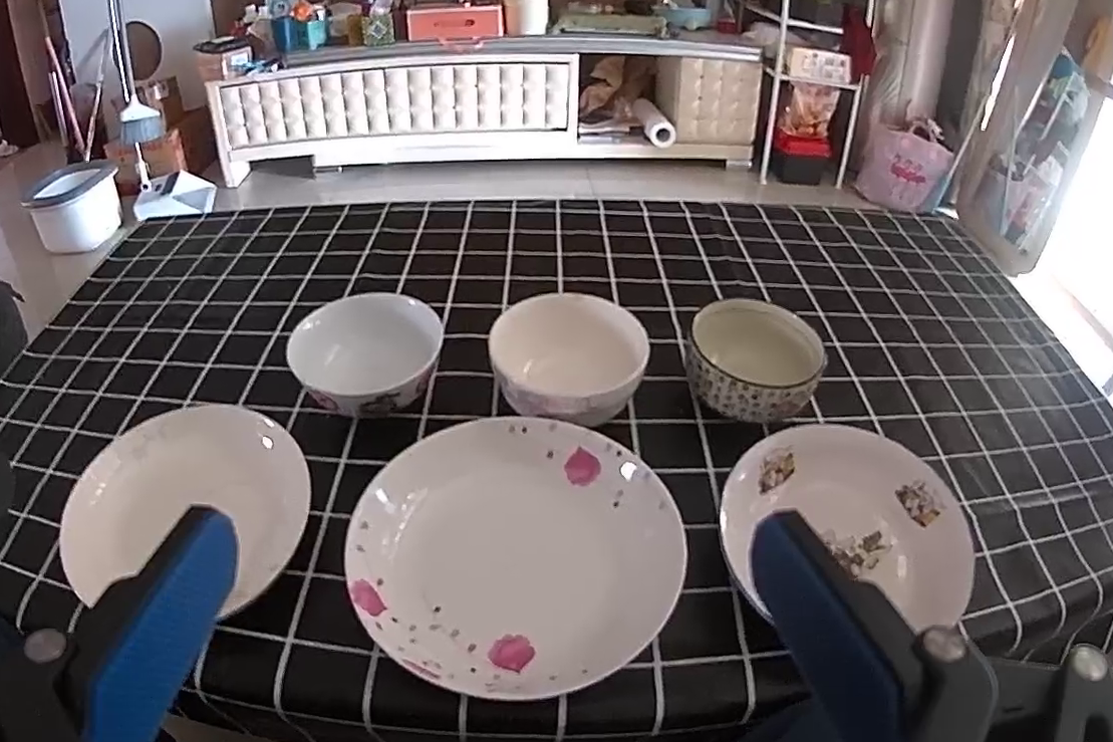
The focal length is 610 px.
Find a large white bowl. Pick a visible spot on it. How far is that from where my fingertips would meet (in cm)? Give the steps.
Where the fingertips would meet: at (500, 503), depth ~ 12.9 cm
Large white bowl: at (567, 352), depth ~ 45.2 cm
Forward = object depth - fingertip depth = 45.2 - 12.9 = 32.3 cm
Right of the fingertips ~ 5.3 cm
Down from the fingertips ~ -2.3 cm
Total distance = sqrt(forward**2 + right**2 + down**2) = sqrt(32.3**2 + 5.3**2 + (-2.3)**2) = 32.8 cm
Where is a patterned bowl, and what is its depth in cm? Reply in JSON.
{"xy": [756, 361], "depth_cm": 43.8}
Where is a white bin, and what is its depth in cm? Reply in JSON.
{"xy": [76, 212], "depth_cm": 146.8}
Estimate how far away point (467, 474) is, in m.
0.373
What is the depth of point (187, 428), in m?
0.380
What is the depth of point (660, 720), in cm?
25.7
